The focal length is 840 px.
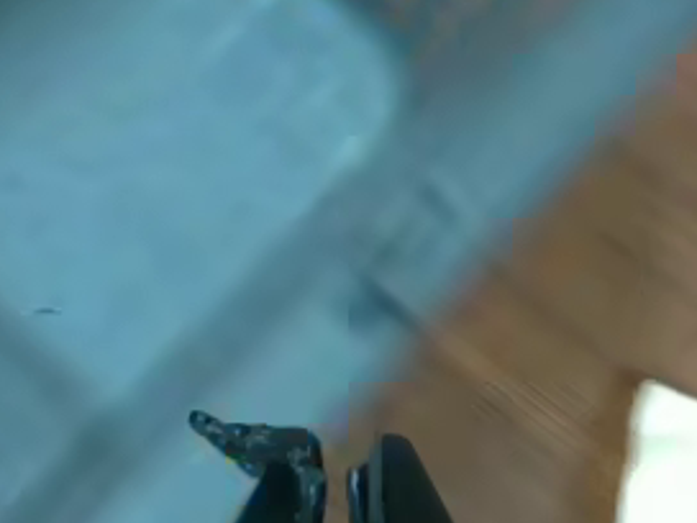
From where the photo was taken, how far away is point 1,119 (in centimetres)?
38.8

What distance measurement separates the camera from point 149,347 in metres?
0.388

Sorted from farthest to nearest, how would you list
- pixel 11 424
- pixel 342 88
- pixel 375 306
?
pixel 342 88
pixel 11 424
pixel 375 306

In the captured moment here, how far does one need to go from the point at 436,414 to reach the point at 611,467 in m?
0.092

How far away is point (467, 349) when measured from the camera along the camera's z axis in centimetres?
42.6

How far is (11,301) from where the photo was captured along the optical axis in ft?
1.255

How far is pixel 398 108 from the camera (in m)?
0.407

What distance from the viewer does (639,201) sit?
44.6cm

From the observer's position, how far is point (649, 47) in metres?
0.158

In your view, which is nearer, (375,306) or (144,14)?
(375,306)

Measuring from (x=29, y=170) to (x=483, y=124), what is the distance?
0.956 feet

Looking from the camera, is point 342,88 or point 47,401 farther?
point 342,88

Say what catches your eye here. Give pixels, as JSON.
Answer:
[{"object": "mesh basket", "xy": [19, 139]}]

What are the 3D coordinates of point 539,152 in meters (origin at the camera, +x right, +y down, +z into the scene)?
(0.035, -0.020, 0.153)

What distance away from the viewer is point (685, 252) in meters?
0.445

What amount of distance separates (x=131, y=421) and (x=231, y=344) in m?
0.056

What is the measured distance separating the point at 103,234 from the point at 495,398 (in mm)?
208

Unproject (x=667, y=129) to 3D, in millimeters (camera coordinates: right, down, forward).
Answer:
(176, -73, 453)
